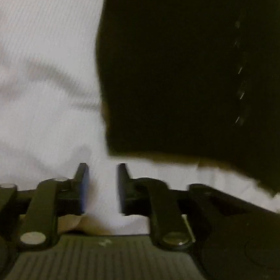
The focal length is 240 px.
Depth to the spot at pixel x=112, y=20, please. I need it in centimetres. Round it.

It's about 22cm away.

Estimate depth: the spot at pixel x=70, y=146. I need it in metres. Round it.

0.20m, roughly.

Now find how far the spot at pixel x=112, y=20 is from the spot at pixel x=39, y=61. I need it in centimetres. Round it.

Around 9cm.

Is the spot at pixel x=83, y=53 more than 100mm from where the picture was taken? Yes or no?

Yes

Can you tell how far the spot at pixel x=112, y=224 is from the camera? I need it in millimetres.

Around 219mm.

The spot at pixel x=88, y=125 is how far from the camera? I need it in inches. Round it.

Roughly 8in.

